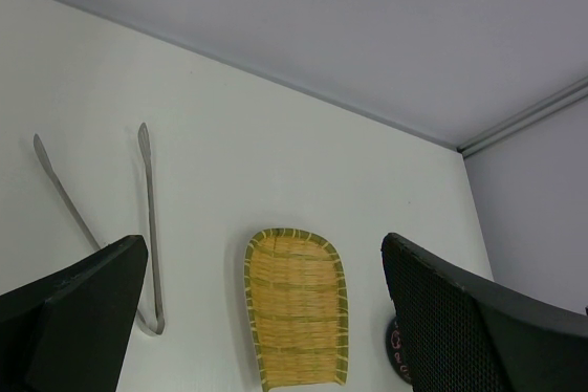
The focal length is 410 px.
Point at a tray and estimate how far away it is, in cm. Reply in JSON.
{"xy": [298, 306], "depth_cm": 58.3}
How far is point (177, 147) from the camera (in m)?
0.600
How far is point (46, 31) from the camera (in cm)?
56.9
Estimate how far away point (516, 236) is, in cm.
87.9
